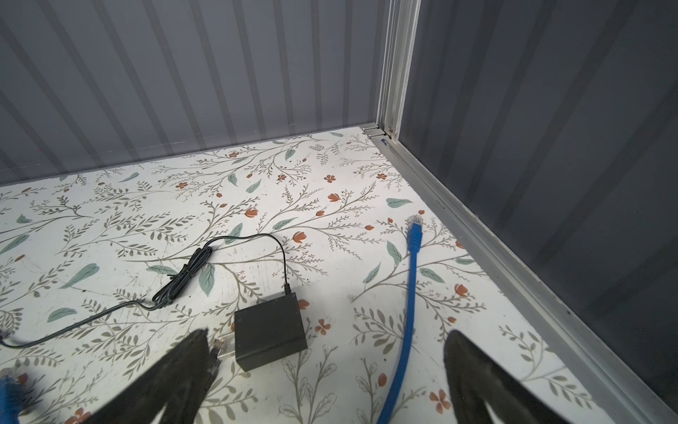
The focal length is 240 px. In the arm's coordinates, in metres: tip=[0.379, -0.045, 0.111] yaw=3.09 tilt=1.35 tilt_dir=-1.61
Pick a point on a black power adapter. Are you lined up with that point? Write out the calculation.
Black power adapter: pixel (269, 330)
Where the gripper would land if it went straight down: (326, 412)
Error right in the image ~ -0.040 m
Error up in the image ~ 0.039 m
Image right, in the arm's axes = (cos(yaw), sin(yaw)) = (cos(3.09), sin(3.09)) = (-0.999, 0.052)
Image up, in the arm's axes = (-sin(yaw), cos(yaw)) = (-0.052, -0.999)
Move = error right * image right + error up * image up = -0.040 * (-0.999, 0.052) + 0.039 * (-0.052, -0.999) = (0.038, -0.041) m
Target = tip + move = (0.379, -0.045) + (0.038, -0.041) = (0.417, -0.086) m
Distance to move = sqrt(0.038**2 + (-0.041)**2) = 0.056 m
Lined up (within 0.02 m)? 0.056 >= 0.02, so no
